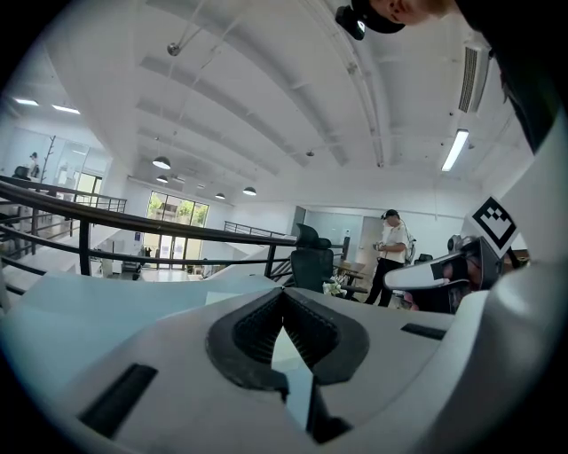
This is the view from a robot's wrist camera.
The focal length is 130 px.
Query: What's the distance from my viewpoint to the spot at pixel x=222, y=250 in meters? A rough figure will do. Reply in plain English.
Result: In this image, the depth of the spot at pixel x=222, y=250 is roughly 7.6 meters.
Query: Looking at this photo, what's the depth of the spot at pixel x=304, y=131 in meters? A rough figure will do. Reply in plain English.
Result: From the viewpoint of this photo, the spot at pixel x=304, y=131 is 3.2 meters away.
Query: Quick one: the spot at pixel x=315, y=253 or the spot at pixel x=256, y=120, which is farther out from the camera? Reply in plain English.
Result: Between the spot at pixel x=256, y=120 and the spot at pixel x=315, y=253, the greater distance from the camera belongs to the spot at pixel x=256, y=120.
Query: What is the depth value of the spot at pixel x=233, y=200 in meters? A rough figure will do. Reply in plain English.
Result: The image puts the spot at pixel x=233, y=200 at a depth of 7.8 meters.
Query: Depth reading at the spot at pixel x=271, y=125 in meters? A rough figure will do. Reply in plain English.
Result: The image puts the spot at pixel x=271, y=125 at a depth of 3.2 meters.
Query: Could you tell me how far apart the spot at pixel x=233, y=200 and the spot at pixel x=201, y=110 really are in meters? A rough figure will do. Reply in plain English.
Result: The straight-line distance between the spot at pixel x=233, y=200 and the spot at pixel x=201, y=110 is 5.5 meters.
Query: I want to know how far the spot at pixel x=201, y=110 is from the camera. (Unit: meters) A rough figure will do. Reply in plain English.
Result: The spot at pixel x=201, y=110 is at a depth of 2.6 meters.
